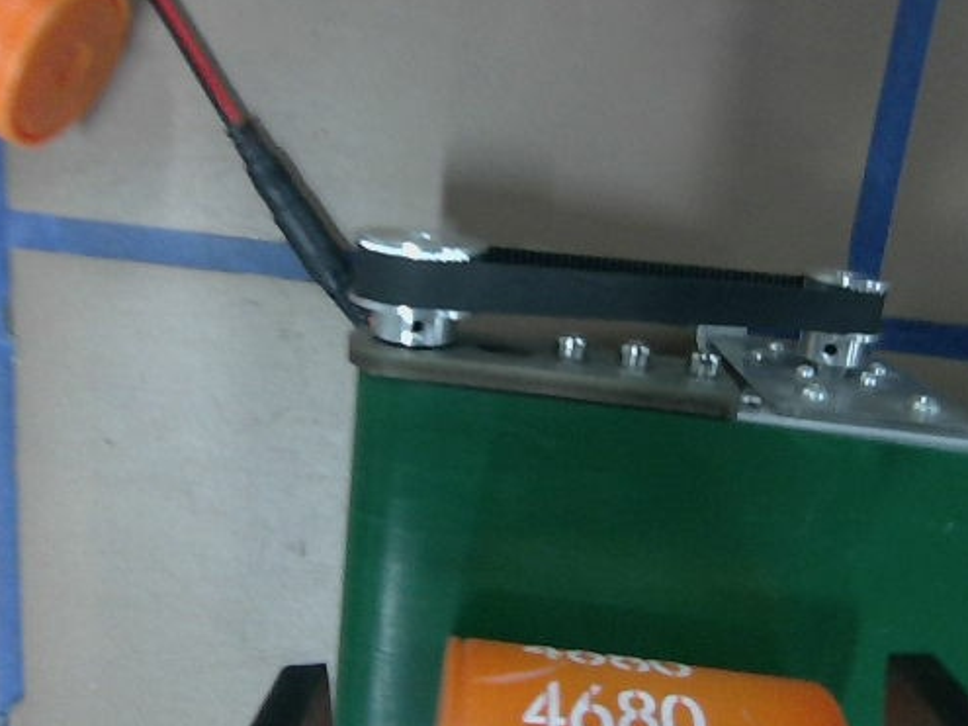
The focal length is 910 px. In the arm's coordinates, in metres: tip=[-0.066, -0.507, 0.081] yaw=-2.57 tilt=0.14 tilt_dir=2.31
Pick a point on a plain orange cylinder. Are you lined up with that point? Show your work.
Plain orange cylinder: at (12, 28)
Where the gripper would land: (583, 577)
Error right in the image ≈ -0.121 m
Error up in the image ≈ 0.117 m
Image right, in the arm's axes = (cos(yaw), sin(yaw)) = (cos(-2.57), sin(-2.57)) = (-0.841, -0.541)
Image up, in the arm's axes = (-sin(yaw), cos(yaw)) = (0.541, -0.841)
Move = error right × image right + error up × image up = -0.121 × (-0.841, -0.541) + 0.117 × (0.541, -0.841) = (0.165, -0.033) m
New position = tip + move = (-0.066, -0.507) + (0.165, -0.033) = (0.099, -0.540) m
Distance to move = √(0.165² + (-0.033)²) = 0.168 m
Lined up (within 0.02 m)? 0.168 ≥ 0.02, so no
